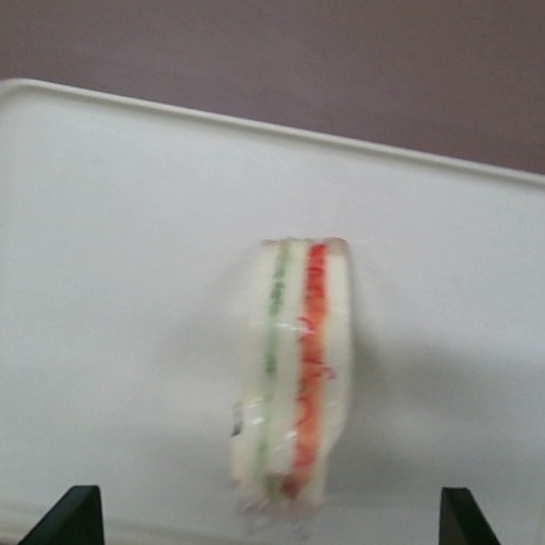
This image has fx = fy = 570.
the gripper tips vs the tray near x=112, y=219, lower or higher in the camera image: lower
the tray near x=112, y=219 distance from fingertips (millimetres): 215
